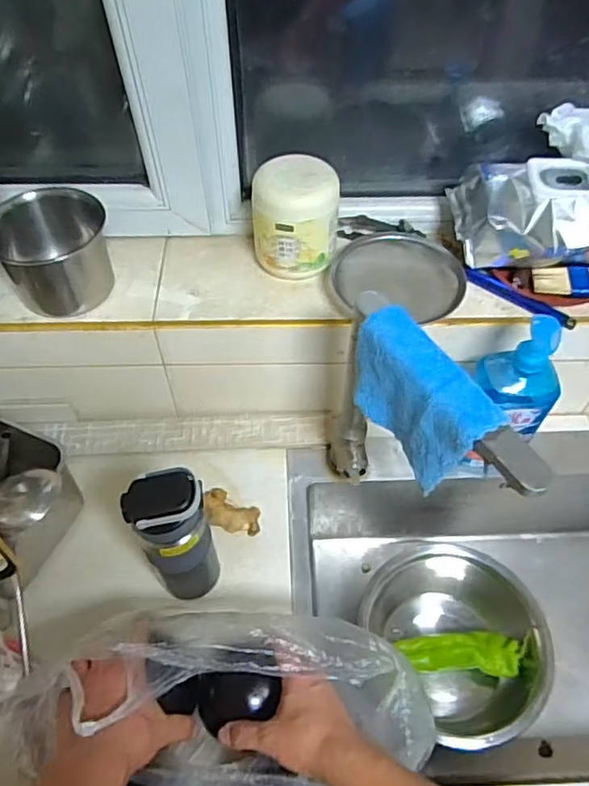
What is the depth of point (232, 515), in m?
0.758
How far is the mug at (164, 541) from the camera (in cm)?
64.7
